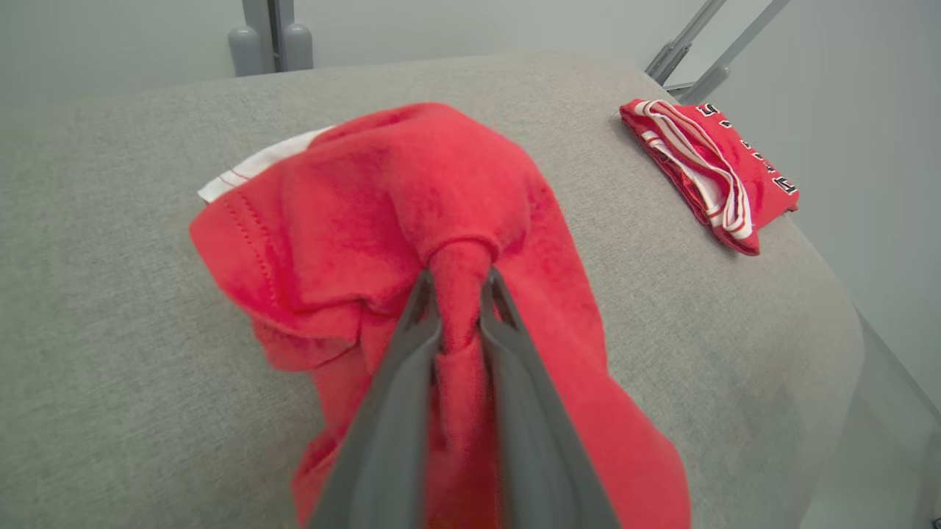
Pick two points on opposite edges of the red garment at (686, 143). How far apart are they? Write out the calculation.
True size ~ 17.6 cm
Endpoints: (642, 100), (767, 223)
Apparent size = sqrt((767 - 642)**2 + (223 - 100)**2) = 175 px
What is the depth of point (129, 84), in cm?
43.9
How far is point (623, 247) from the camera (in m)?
0.280
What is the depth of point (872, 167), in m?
0.592
